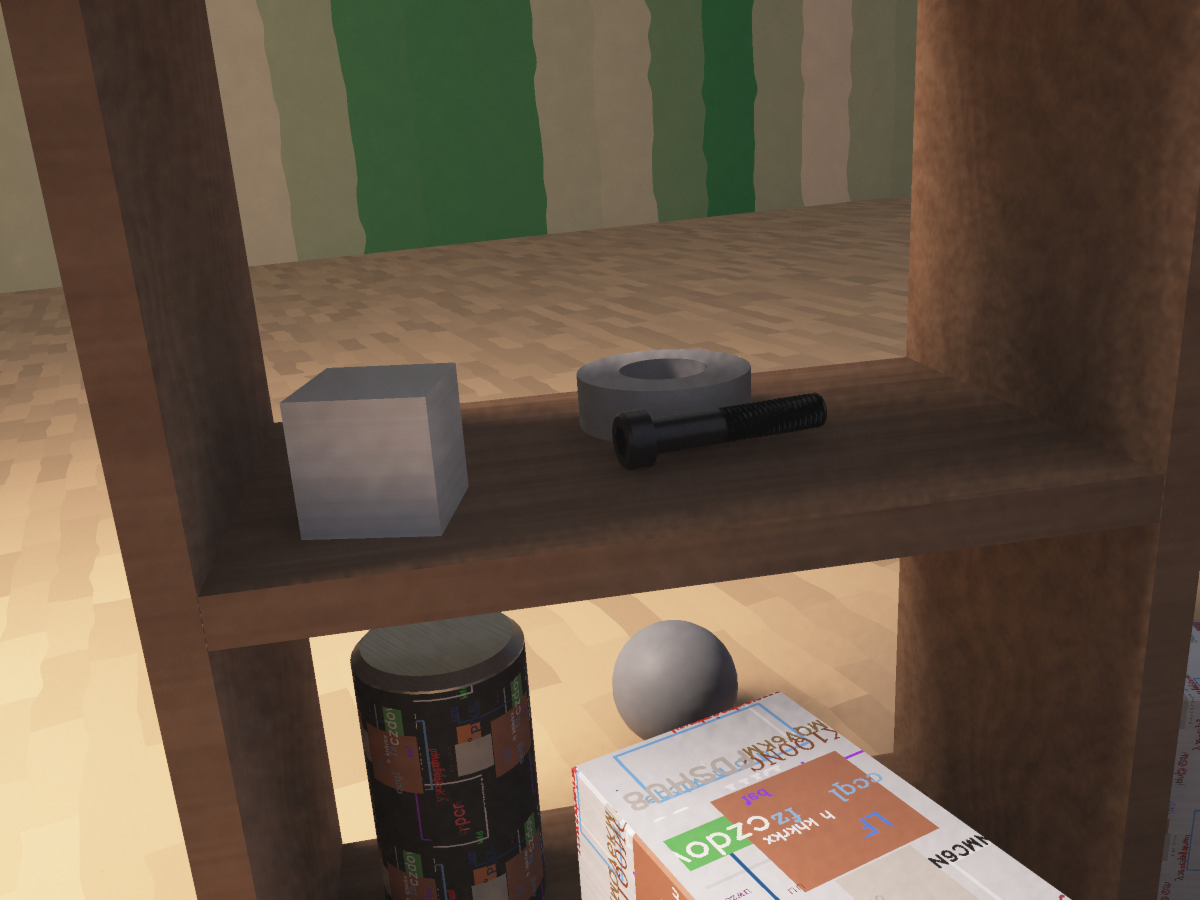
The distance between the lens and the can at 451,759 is 37.3 centimetres.
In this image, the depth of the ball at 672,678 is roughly 51.6 centimetres.
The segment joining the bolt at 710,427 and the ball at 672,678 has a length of 22.4 centimetres.
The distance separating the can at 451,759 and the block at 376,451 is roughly 14.7 centimetres.
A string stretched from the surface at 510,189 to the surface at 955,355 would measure 268.5 centimetres.
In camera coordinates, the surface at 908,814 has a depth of 22.0 centimetres.
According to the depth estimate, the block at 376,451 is 27.8 centimetres from the camera.
